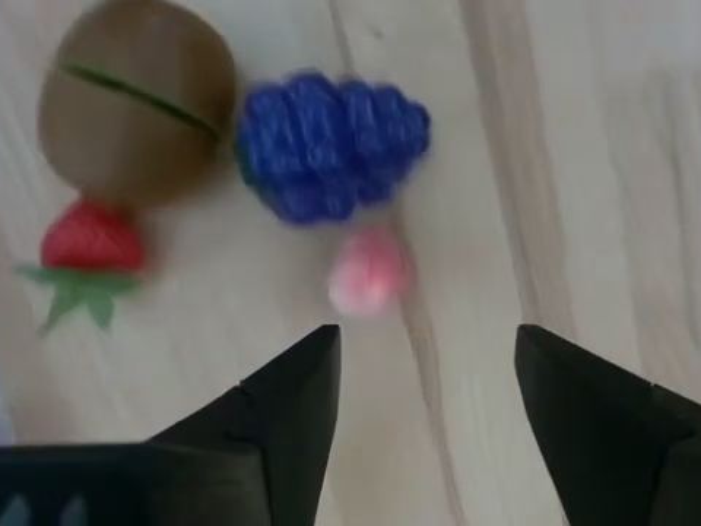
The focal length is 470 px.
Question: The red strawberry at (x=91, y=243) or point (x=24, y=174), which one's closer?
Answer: the red strawberry at (x=91, y=243)

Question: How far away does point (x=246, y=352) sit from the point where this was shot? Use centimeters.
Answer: 19.1 cm

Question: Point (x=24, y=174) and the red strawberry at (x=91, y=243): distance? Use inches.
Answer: 2.1 in

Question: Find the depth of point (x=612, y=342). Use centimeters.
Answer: 18.5 cm

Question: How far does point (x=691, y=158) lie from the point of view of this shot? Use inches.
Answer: 6.9 in

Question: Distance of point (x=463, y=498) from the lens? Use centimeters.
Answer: 19.7 cm

